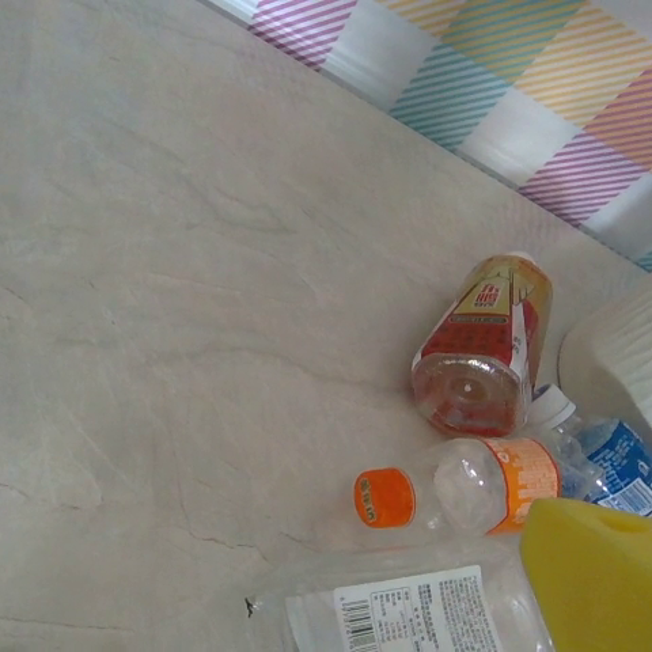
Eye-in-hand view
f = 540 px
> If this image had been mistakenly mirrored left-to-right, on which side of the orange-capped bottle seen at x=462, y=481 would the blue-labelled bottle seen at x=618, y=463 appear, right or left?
Left
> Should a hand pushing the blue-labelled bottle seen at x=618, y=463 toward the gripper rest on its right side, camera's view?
Yes
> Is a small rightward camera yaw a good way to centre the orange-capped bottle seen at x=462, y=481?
Yes
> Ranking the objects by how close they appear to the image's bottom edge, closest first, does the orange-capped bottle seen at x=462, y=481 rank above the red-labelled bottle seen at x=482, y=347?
Yes
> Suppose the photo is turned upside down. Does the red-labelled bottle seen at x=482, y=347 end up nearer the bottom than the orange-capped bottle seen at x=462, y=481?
Yes
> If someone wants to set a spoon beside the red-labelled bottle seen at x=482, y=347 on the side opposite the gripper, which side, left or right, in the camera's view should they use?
Right
